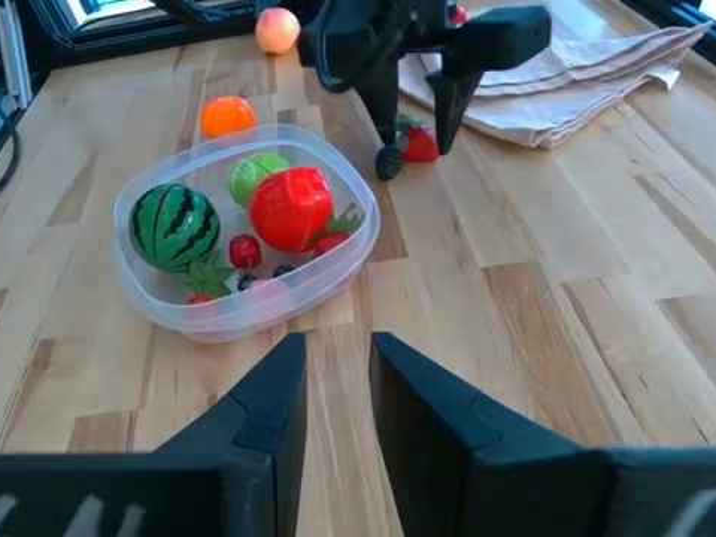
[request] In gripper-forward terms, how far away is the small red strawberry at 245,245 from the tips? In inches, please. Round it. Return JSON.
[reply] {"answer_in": 8}
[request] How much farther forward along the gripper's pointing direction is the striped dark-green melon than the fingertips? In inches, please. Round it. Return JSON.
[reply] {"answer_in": 8}
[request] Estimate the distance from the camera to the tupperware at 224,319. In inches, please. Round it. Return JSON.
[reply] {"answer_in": 11}
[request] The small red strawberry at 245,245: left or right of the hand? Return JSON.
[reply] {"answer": "left"}
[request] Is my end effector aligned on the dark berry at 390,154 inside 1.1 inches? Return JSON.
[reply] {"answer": false}
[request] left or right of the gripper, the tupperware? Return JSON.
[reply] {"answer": "left"}
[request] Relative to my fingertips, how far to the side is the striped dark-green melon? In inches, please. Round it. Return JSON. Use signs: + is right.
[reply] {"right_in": -4}
